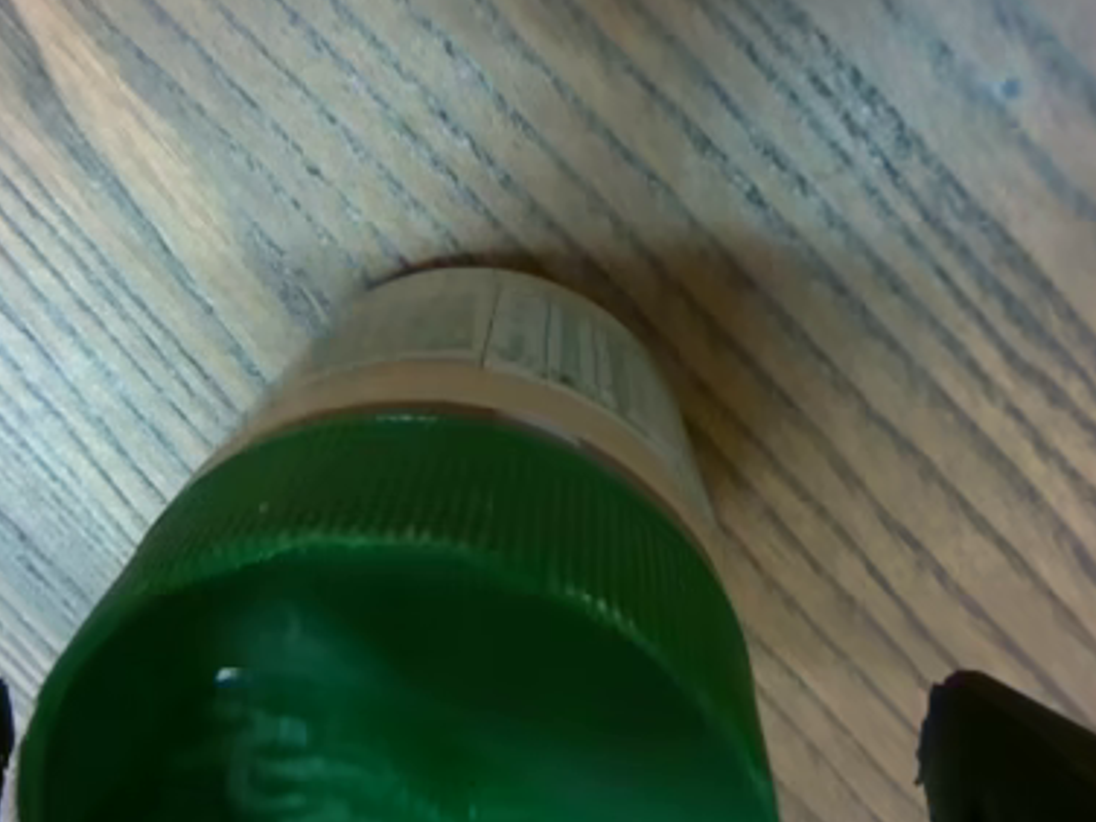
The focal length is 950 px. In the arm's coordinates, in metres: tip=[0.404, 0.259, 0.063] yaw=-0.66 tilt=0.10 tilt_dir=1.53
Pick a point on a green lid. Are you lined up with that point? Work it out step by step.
Green lid: at (397, 692)
Going straight down, the gripper lands at: (482, 716)
Offset right in the image ≈ -0.005 m
Offset up in the image ≈ 0.016 m
Image right, in the arm's axes = (cos(yaw), sin(yaw)) = (cos(-0.66), sin(-0.66)) = (0.790, -0.613)
Image up, in the arm's axes = (-sin(yaw), cos(yaw)) = (0.613, 0.790)
Move = offset right * image right + offset up * image up = -0.005 * (0.790, -0.613) + 0.016 * (0.613, 0.790) = (0.006, 0.016) m
Target = tip + move = (0.404, 0.259) + (0.006, 0.016) = (0.410, 0.275) m
Length of the move = sqrt(0.006^2 + 0.016^2) = 0.017 m
Lined up (within 0.02 m)? 0.017 < 0.02, so yes
